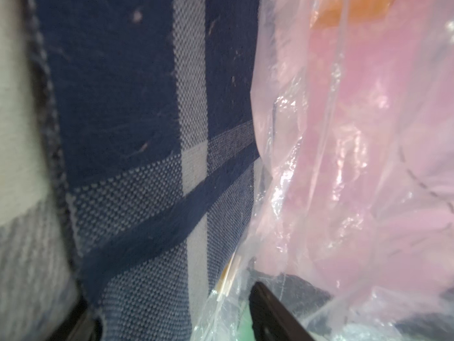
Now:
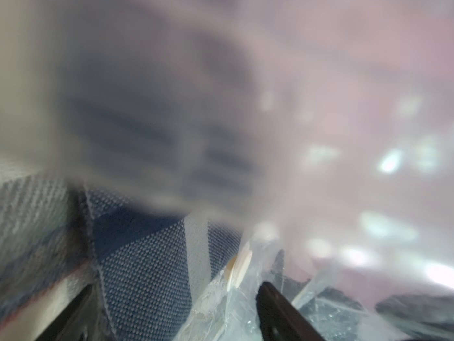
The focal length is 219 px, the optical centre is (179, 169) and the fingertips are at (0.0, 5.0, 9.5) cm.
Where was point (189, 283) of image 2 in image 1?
[189, 309]
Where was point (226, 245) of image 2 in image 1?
[222, 256]
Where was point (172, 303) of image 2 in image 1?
[171, 336]
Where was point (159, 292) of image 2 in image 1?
[156, 325]
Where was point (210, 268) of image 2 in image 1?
[208, 283]
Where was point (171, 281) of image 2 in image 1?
[170, 311]
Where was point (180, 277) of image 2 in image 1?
[180, 304]
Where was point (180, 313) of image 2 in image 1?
out of view
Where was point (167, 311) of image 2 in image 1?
out of view
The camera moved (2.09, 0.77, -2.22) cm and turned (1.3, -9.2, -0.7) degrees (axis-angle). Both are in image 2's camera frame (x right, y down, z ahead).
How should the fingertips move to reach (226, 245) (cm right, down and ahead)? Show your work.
Match in image 1: (222, 256)
Lens distortion: small
With the camera's turn undone = (222, 256) rotated by (-1.3, 9.2, 0.7) degrees = (259, 267)
Disparity in x = 259 − 226 = 33 px
Pixels from centre = 259 − 179 = 80 px
Depth = (focal length × move right − pixels from centre × move ahead) ÷ disparity = (219 × 2.09 − 80 × (-2.22)) ÷ 33 = (457.71 − (-177.6)) ÷ 33 = 635.31 ÷ 33 = 19.3 cm
Right of the camera ≈ 4.2 cm
Down from the camera ≈ 6.3 cm
From the fingertips = (right, down, depth) − fingertips = (4.2, 6.3, 19.3) − (0.0, 5.0, 9.5) = (4.2, 1.3, 9.8) cm
Between the fingers? no
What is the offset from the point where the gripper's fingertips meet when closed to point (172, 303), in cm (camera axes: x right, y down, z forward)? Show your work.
Match in image 1: (171, 336)
Lens distortion: small
With the camera's turn undone = (171, 336) rotated by (-1.3, 9.2, 0.7) degrees = (204, 345)
Disparity in y = 345 − 303 = 42 px
Pixels from centre = 345 − 169 = 176 px
Depth = (focal length × move down − pixels from centre × move ahead) ÷ disparity = (219 × 0.77 − 176 × (-2.22)) ÷ 42 = (168.63 − (-390.72)) ÷ 42 = 559.35 ÷ 42 = 13.3 cm
Right of the camera ≈ -0.4 cm
Down from the camera ≈ 7.7 cm
From the fingertips = (right, down, depth) − fingertips = (-0.4, 7.7, 13.3) − (0.0, 5.0, 9.5) = (-0.4, 2.7, 3.8) cm
Between the fingers? no
